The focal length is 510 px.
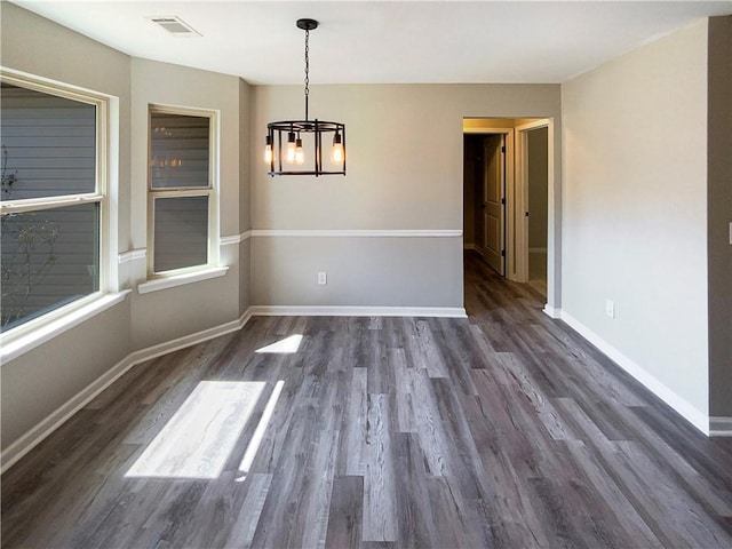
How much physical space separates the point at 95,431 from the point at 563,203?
14.5ft

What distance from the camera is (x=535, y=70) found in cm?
438

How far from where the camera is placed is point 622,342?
12.6ft

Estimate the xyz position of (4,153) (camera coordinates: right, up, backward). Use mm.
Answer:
(-1869, 623, -2650)

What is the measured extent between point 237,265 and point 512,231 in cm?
397

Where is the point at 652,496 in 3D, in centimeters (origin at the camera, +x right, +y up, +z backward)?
(123, -96, -221)

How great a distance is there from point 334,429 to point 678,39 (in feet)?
10.0

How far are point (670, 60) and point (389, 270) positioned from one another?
301cm

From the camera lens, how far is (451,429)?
9.35 ft

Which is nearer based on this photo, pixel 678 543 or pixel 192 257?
pixel 678 543

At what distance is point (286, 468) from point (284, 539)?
51cm

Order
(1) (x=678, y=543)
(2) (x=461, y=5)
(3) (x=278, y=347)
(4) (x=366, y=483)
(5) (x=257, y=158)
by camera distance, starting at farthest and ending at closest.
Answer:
(5) (x=257, y=158) > (3) (x=278, y=347) > (2) (x=461, y=5) > (4) (x=366, y=483) > (1) (x=678, y=543)

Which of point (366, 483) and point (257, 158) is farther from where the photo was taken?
point (257, 158)

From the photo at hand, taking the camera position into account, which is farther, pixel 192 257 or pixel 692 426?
pixel 192 257

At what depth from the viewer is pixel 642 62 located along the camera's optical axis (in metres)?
3.49

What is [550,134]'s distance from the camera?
5188 millimetres

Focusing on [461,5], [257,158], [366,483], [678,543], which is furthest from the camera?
[257,158]

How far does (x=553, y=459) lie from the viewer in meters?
2.52

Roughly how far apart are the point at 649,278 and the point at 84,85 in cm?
389

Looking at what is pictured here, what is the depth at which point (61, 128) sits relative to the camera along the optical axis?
10.5 feet

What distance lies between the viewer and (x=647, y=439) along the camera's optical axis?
272 cm

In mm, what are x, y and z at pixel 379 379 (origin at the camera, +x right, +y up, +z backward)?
(93, -737, -3613)

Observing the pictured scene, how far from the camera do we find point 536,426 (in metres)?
2.88
